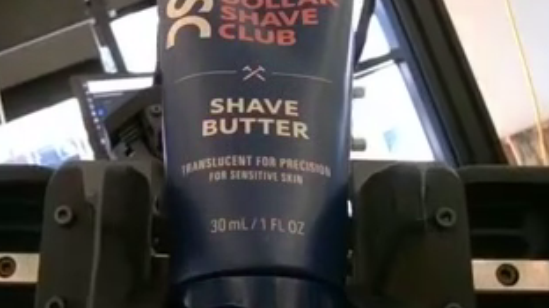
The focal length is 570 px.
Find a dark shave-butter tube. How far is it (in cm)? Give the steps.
Position in the image: (254, 141)
Opposite edges: (167, 171), (351, 165)
Span in pixels = √((351 − 167)² + (171 − 165)²) = 184 px
Actual span ≈ 3.1 cm
Depth = focal length × actual span ÷ span in pixels = 570 × 3.1 ÷ 184 = 9.6 cm
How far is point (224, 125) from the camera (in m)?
0.092
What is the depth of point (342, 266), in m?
0.094
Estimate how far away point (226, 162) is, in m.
0.091
